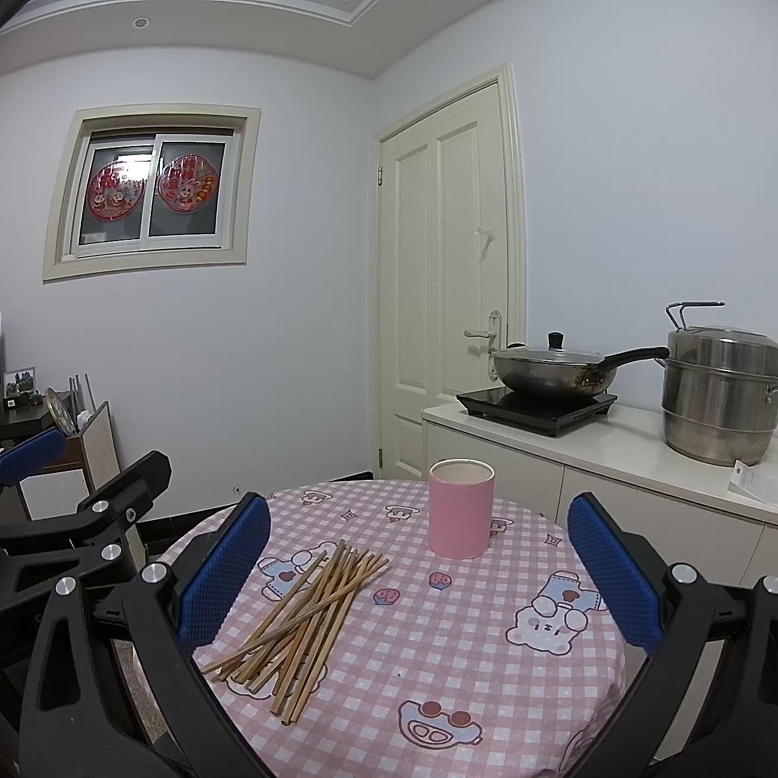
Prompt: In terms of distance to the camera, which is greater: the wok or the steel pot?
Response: The wok.

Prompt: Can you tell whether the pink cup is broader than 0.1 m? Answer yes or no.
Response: No.

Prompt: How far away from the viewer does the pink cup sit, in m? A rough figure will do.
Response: 0.41 m.

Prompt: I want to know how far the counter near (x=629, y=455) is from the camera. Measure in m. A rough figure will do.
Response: 0.58 m.

